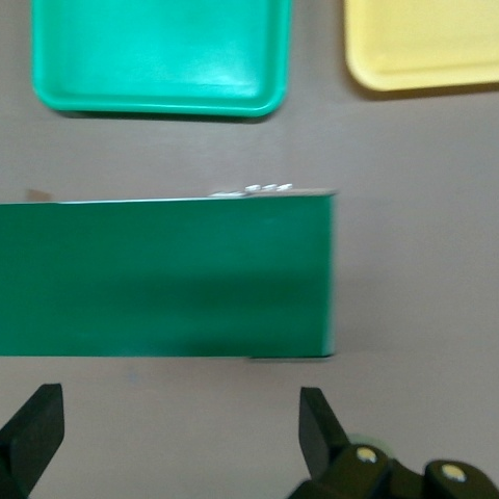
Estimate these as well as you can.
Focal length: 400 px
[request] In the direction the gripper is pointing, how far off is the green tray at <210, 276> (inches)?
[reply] 8.2
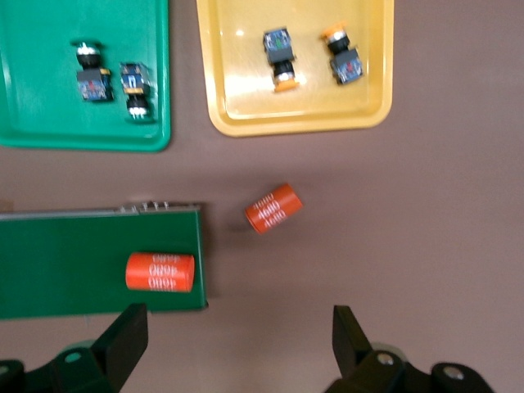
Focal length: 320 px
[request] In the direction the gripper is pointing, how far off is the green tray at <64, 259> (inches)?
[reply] 10.7
